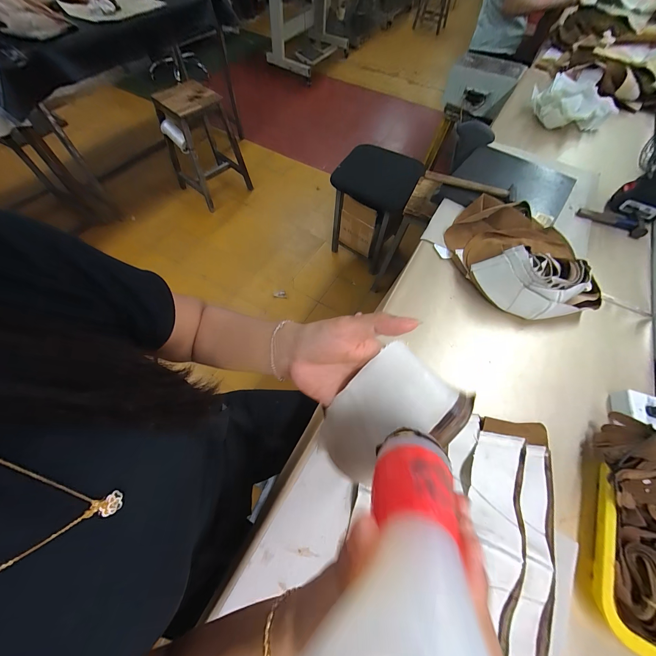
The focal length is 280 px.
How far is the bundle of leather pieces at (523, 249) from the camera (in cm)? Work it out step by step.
Edge pixels: (481, 194), (596, 309)
True span parallel to the image plane ≈ 37.4 cm
Span in pixels = √((596 - 481)² + (309 - 194)²) = 163 px
Depth = focal length · true span / span in pixels = 280 · 37.4 / 163 = 64.2 cm
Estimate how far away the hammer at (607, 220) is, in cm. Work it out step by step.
Edge pixels: (576, 214), (648, 231)
True span parallel to the image plane ≈ 20.7 cm
Span in pixels = √((648 - 576)² + (231 - 214)²) = 74 px
Depth = focal length · true span / span in pixels = 280 · 20.7 / 74 = 78.3 cm
